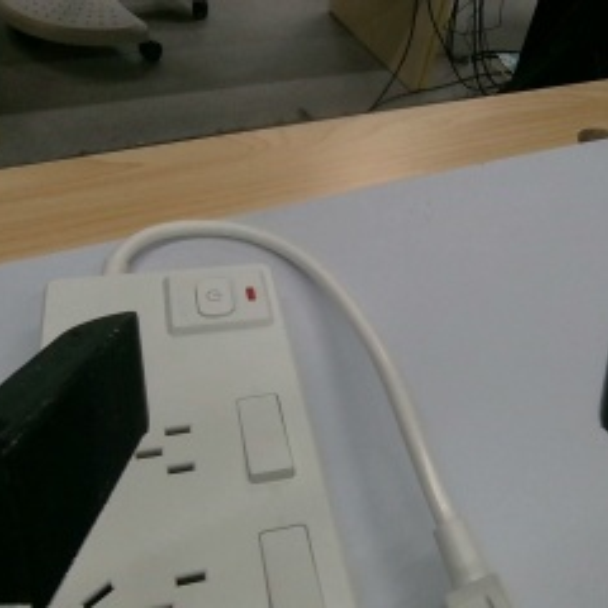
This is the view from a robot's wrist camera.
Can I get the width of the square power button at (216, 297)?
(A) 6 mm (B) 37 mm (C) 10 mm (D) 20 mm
(B)
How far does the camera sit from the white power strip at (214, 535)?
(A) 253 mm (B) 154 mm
(B)
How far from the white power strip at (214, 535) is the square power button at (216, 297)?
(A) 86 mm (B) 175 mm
(A)
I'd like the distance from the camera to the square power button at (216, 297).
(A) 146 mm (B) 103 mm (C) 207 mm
(C)
